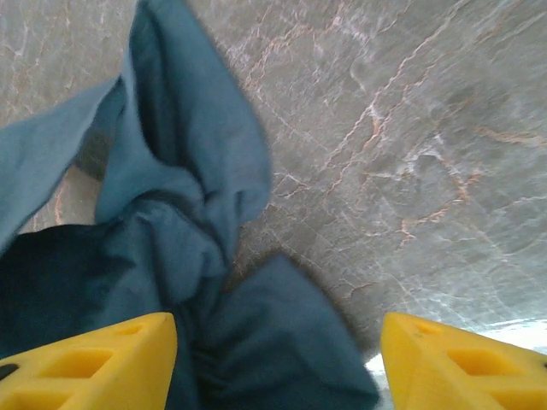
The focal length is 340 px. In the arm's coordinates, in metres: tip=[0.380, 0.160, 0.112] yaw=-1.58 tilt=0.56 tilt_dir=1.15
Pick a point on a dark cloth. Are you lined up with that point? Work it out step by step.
Dark cloth: pixel (257, 342)
Spot straight below the gripper: (368, 233)
Gap right in the image ≈ -0.062 m
Gap up in the image ≈ -0.080 m
Image right, in the arm's axes = (cos(yaw), sin(yaw)) = (cos(-1.58), sin(-1.58)) = (-0.009, -1.000)
Image up, in the arm's axes = (-sin(yaw), cos(yaw)) = (1.000, -0.009)
Move = gap right * image right + gap up * image up = -0.062 * (-0.009, -1.000) + (-0.080) * (1.000, -0.009) = (-0.079, 0.063) m
Goal = tip + move = (0.380, 0.160) + (-0.079, 0.063) = (0.301, 0.223) m
Distance to move = sqrt((-0.079)^2 + 0.063^2) = 0.101 m
Lined up (within 0.02 m)? 0.101 >= 0.02, so no
